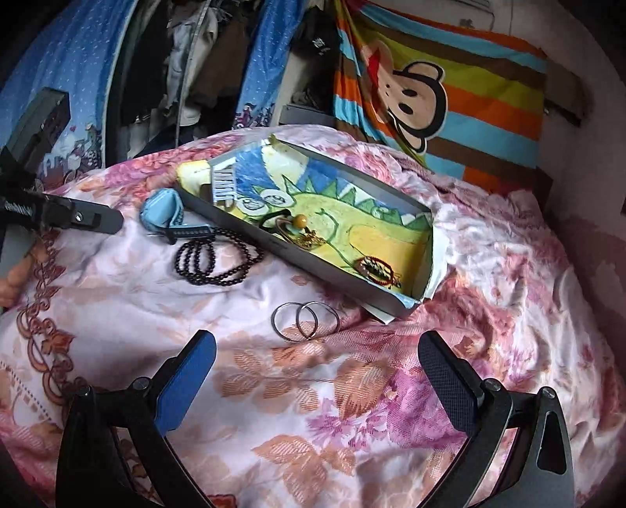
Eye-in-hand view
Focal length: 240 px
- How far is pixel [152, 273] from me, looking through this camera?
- Estimated at 0.207 m.
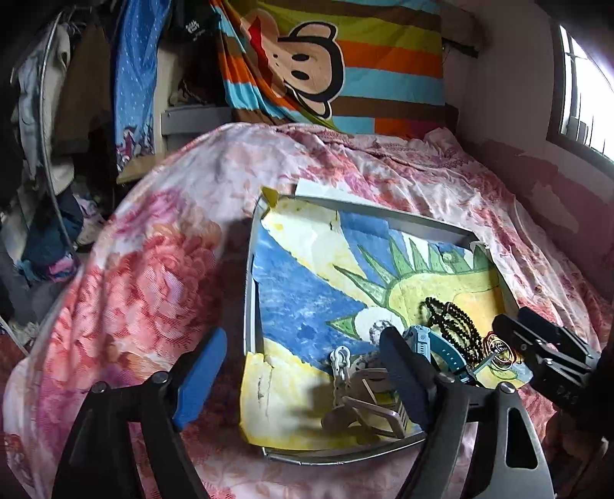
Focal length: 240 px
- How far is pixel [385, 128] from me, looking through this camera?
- Estimated at 1.272 m.
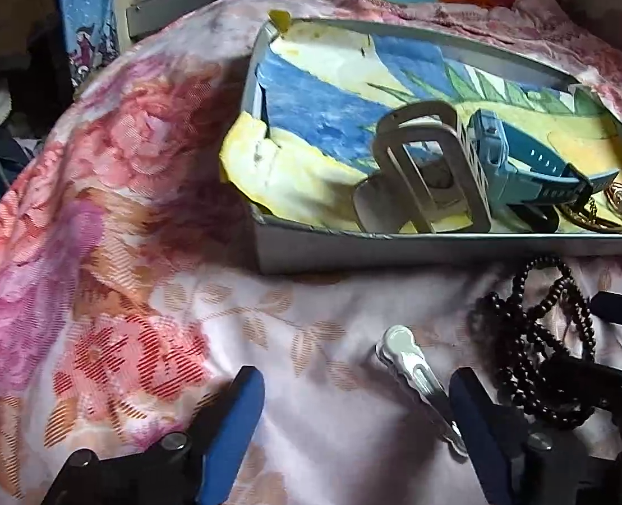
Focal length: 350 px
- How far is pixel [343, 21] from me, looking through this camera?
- Estimated at 0.269 m.
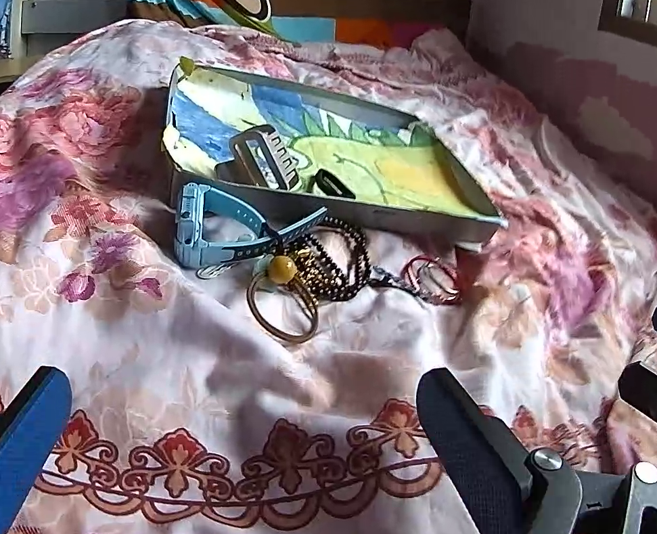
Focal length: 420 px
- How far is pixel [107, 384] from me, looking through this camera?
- Estimated at 0.177 m.
